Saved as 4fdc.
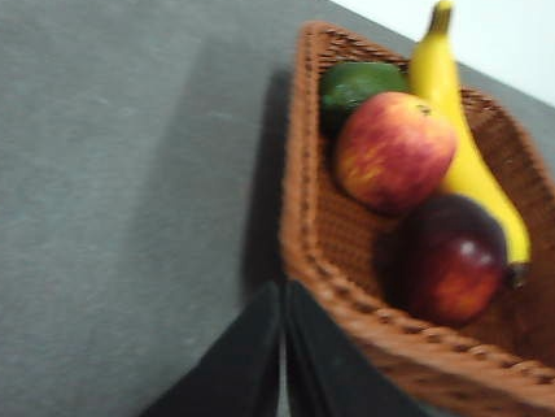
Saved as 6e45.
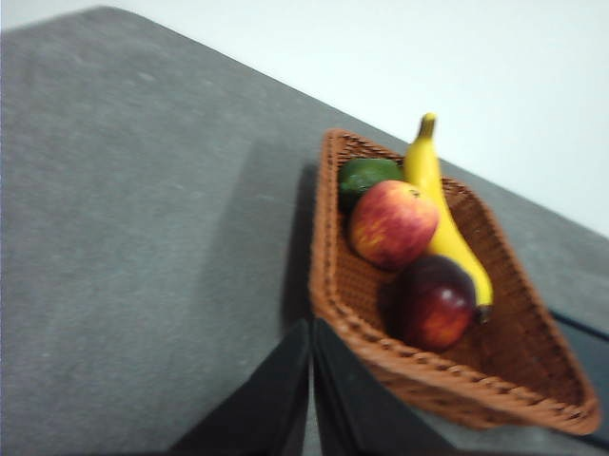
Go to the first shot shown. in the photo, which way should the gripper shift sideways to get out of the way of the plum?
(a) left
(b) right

a

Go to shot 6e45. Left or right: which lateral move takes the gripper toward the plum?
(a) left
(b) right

b

